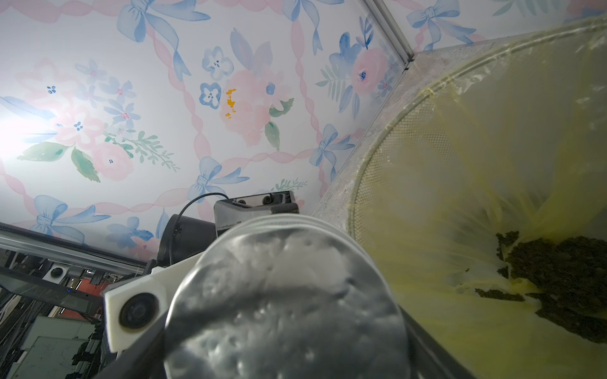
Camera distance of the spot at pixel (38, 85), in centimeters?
43 centimeters.
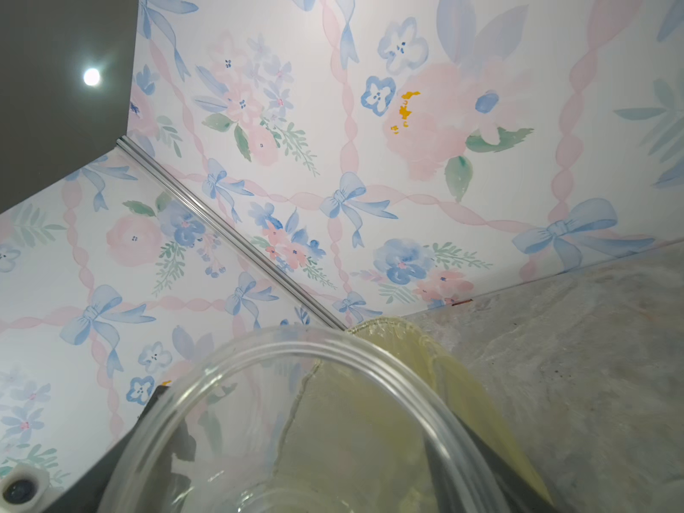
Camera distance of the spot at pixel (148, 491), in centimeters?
7 centimeters.
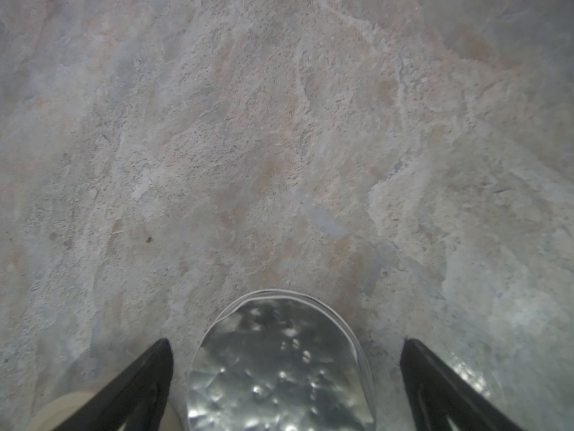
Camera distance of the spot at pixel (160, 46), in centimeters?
16 centimeters.
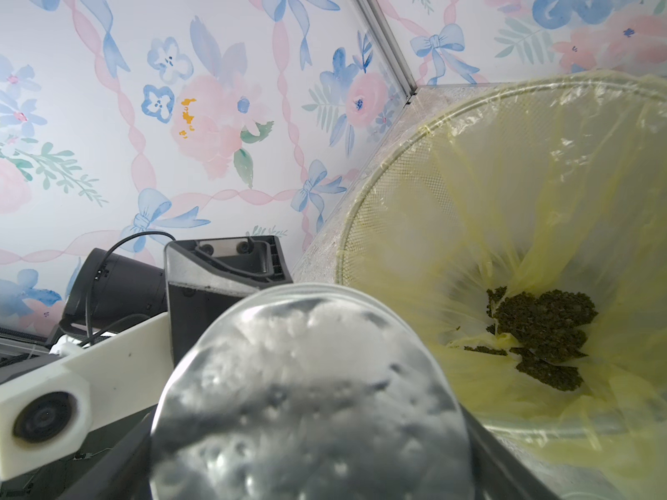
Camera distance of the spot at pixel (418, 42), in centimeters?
68 centimeters.
